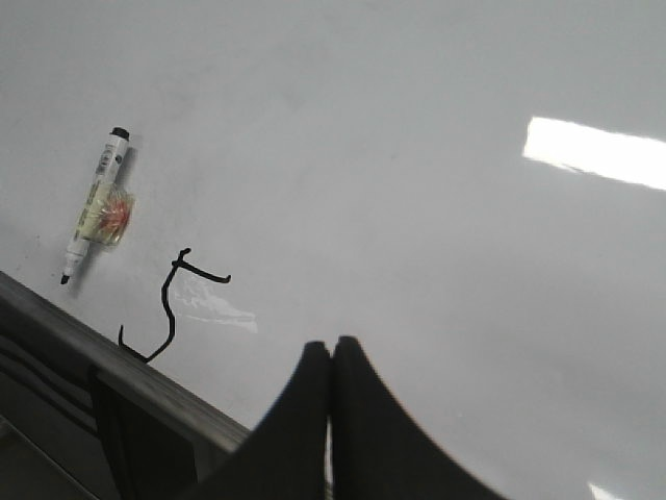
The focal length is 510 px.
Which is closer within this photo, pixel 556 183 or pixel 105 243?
pixel 556 183

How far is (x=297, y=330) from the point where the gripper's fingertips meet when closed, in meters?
0.224

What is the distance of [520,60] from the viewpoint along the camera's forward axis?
1.066 ft

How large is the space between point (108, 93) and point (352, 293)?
295 millimetres

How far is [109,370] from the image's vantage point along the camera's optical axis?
14.86 inches

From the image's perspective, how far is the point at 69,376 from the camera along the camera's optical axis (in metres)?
0.541

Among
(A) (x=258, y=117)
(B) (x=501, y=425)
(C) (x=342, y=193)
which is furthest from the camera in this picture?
(A) (x=258, y=117)

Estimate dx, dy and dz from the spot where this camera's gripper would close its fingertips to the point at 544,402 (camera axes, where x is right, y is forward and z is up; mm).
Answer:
(111, 160, -56)

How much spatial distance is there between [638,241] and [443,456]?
0.256m

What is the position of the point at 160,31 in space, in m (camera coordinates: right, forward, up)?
(-0.154, 0.448, 0.180)

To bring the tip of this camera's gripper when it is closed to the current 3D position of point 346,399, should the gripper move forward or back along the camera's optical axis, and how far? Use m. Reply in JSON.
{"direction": "back", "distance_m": 0.030}

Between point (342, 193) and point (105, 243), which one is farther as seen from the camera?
point (105, 243)

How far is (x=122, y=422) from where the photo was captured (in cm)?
57.1

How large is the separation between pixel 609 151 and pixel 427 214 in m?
0.108

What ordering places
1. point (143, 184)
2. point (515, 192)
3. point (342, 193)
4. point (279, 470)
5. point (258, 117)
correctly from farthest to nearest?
point (143, 184), point (258, 117), point (342, 193), point (515, 192), point (279, 470)

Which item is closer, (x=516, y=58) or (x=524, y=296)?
(x=524, y=296)

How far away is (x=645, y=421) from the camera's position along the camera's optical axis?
259 millimetres

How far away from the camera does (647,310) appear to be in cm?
26.9

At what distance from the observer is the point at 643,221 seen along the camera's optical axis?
27.9cm

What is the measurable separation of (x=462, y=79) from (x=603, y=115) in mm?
88

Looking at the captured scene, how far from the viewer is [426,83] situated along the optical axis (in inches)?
13.61

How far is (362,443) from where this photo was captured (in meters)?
0.074

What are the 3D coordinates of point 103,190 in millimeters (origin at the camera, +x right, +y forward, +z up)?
(-184, 404, 38)

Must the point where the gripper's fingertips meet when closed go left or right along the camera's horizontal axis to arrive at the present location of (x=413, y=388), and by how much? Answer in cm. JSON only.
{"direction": "right", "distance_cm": 4.5}

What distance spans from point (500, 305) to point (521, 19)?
18.5cm

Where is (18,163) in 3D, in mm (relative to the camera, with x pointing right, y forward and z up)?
(-296, 477, 70)

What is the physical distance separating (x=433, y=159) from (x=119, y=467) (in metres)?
0.537
